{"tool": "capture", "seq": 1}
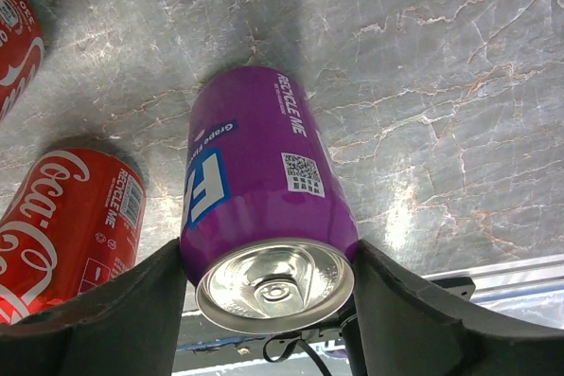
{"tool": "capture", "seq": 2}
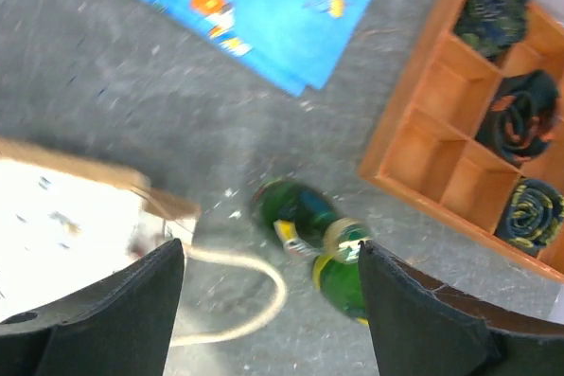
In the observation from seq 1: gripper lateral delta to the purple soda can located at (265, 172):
0.1 centimeters left
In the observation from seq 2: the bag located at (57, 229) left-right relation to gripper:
left
